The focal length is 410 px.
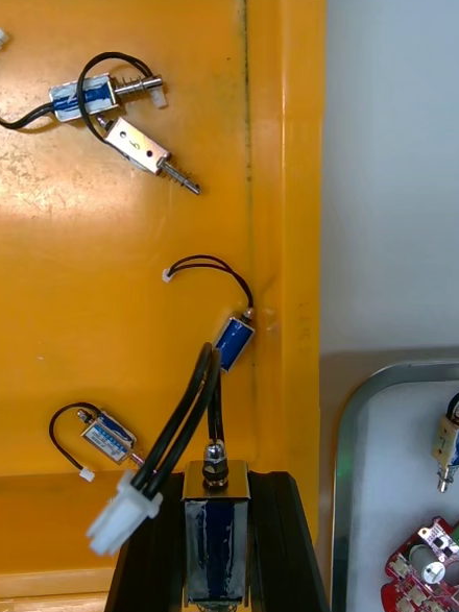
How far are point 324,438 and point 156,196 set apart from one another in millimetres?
176

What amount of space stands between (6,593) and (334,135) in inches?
11.15

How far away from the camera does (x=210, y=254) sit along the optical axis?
0.23 metres

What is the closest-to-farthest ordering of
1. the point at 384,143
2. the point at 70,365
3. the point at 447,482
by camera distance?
the point at 384,143, the point at 70,365, the point at 447,482

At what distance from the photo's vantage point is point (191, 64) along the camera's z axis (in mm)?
199

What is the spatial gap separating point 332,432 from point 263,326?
3.52 inches

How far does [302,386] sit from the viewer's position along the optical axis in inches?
6.94

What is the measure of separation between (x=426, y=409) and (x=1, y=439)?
0.26 metres

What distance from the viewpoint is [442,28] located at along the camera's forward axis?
0.20m

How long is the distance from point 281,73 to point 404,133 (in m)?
0.10

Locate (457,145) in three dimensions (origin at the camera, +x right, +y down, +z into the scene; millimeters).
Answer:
(123, -87, 219)

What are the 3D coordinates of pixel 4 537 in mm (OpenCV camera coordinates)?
(-119, 123, 216)

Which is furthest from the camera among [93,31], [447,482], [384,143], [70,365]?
[447,482]

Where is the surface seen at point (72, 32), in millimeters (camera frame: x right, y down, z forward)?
(-77, -133, 192)

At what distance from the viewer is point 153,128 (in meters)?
0.21

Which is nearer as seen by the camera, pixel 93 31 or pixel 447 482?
pixel 93 31

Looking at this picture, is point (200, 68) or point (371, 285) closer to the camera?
point (200, 68)

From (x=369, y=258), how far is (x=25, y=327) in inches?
7.85

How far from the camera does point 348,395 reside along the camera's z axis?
223mm

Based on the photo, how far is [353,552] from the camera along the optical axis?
280 millimetres

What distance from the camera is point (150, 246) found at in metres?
0.22

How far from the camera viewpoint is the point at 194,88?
0.662 ft
